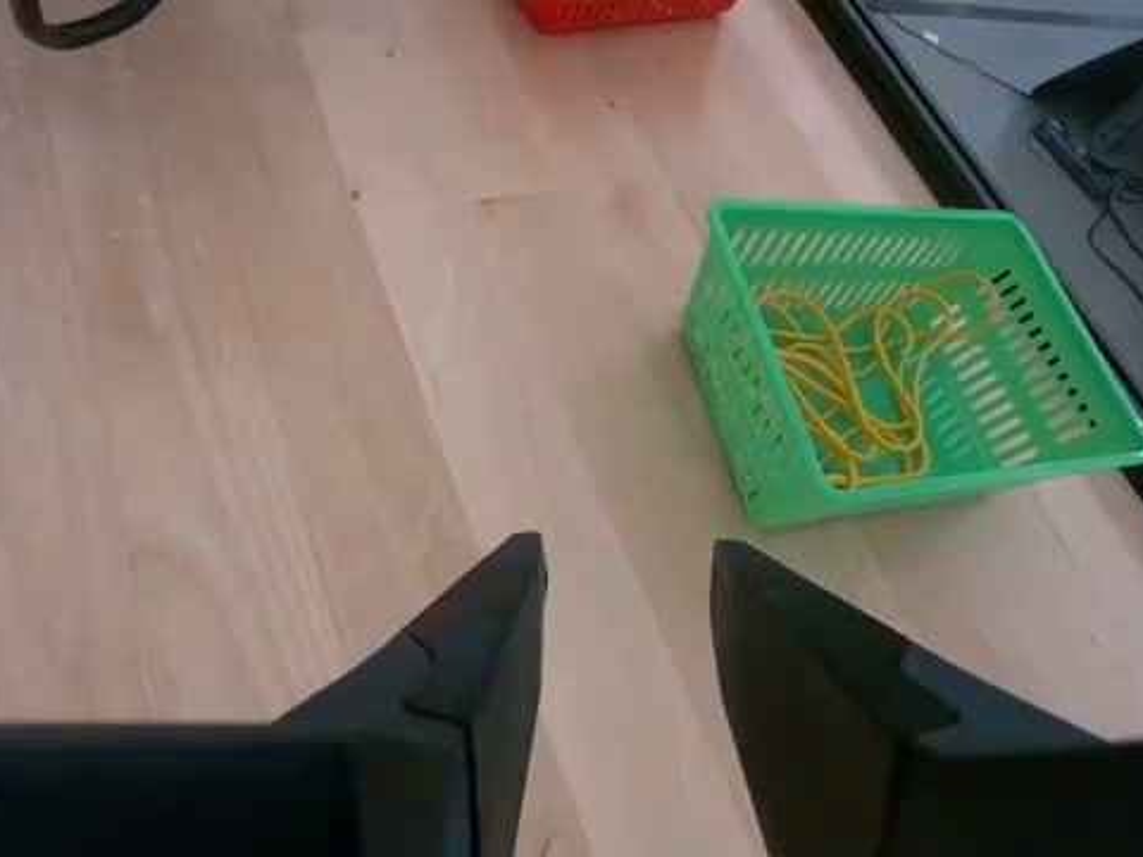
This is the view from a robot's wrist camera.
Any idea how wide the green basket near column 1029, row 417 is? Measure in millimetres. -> About 150 mm
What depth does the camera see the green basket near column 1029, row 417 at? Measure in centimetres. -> About 30.8 cm
